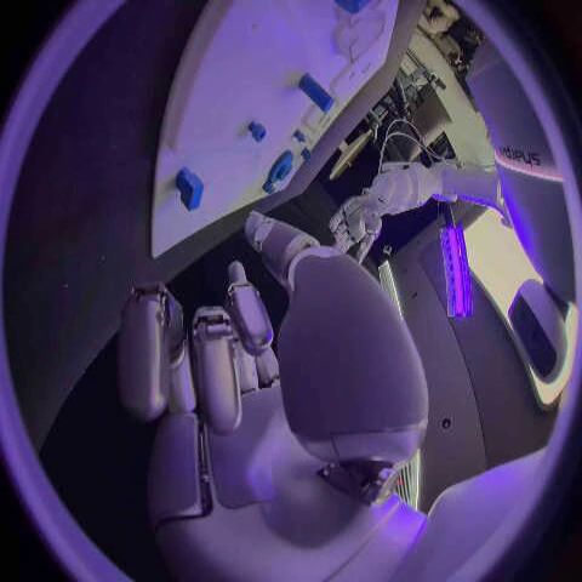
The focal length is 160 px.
- 3D dist pixel (x=268, y=166) to pixel (x=217, y=206): 0.109 m
- camera depth of pixel (x=141, y=263): 0.143 m
- pixel (x=404, y=241) camera distance: 2.555 m
- measured depth of pixel (x=167, y=167): 0.095 m
- sensor-to-pixel (x=192, y=240) distance: 0.229 m
